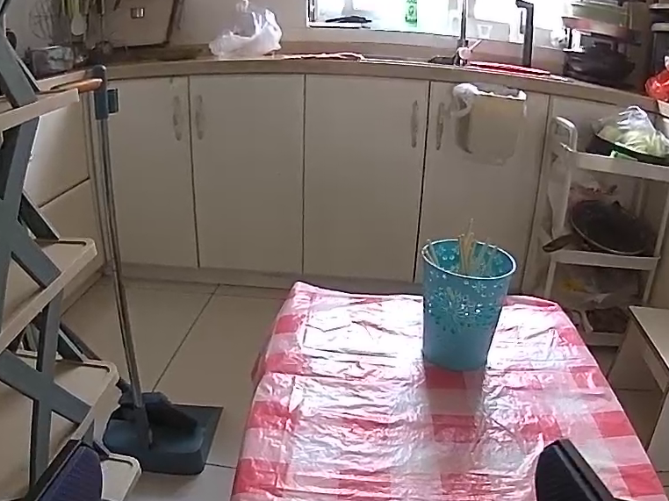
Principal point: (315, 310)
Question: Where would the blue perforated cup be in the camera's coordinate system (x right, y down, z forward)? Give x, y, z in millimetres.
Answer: (200, 18, 699)

